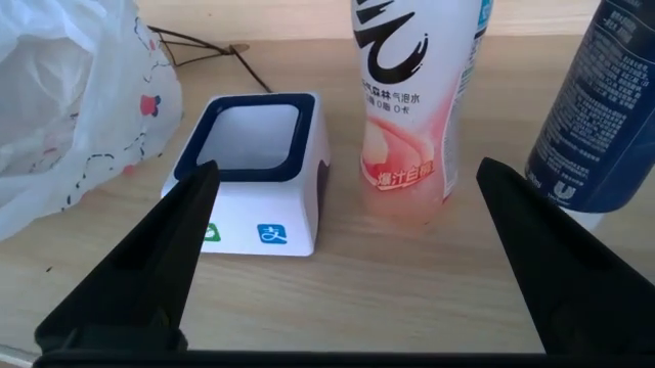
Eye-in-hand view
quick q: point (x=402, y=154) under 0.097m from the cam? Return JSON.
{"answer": false}

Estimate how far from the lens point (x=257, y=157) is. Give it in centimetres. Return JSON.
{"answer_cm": 22.2}

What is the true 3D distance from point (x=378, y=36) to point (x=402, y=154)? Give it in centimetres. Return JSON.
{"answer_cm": 6.8}

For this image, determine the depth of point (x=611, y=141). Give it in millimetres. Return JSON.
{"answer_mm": 162}

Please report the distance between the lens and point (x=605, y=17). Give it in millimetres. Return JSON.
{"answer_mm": 164}

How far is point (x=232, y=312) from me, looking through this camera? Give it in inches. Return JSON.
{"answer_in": 7.9}

